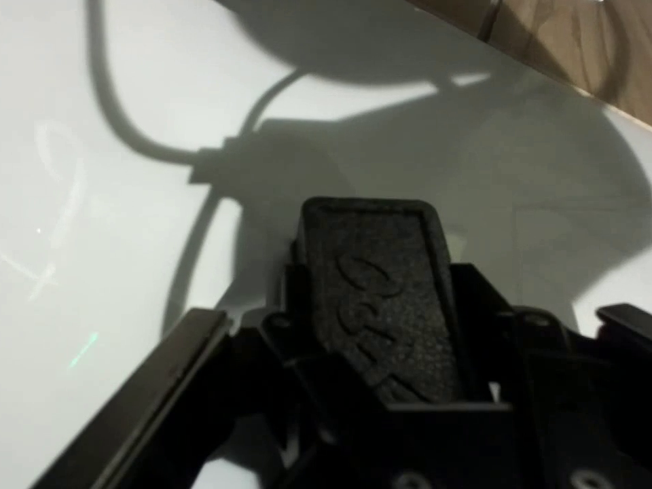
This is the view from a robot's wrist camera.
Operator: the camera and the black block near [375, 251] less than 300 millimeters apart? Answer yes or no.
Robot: yes
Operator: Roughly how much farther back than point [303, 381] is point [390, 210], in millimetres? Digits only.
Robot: 79
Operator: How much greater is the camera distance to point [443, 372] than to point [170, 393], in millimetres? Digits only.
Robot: 45
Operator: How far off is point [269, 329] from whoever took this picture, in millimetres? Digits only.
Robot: 118
